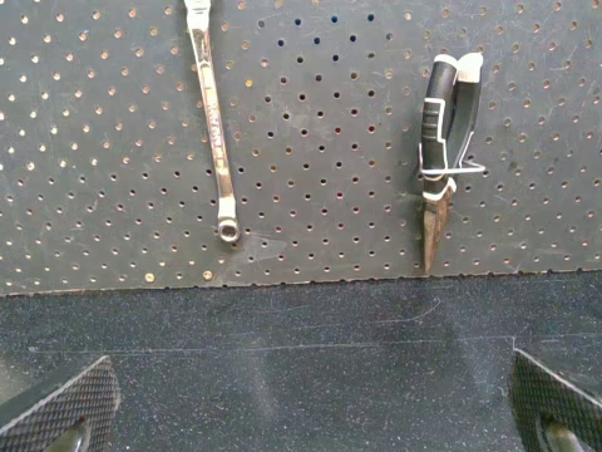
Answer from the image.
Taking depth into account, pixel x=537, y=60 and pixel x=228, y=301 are 302 mm apart.
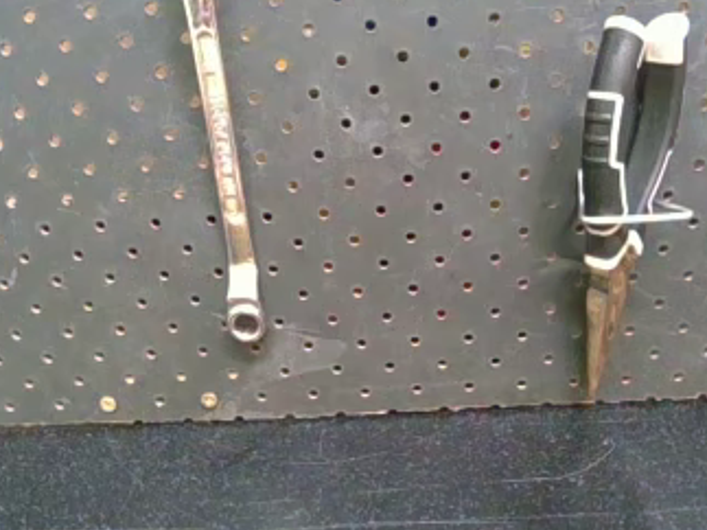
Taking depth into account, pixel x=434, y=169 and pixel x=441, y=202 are 15 mm apart.
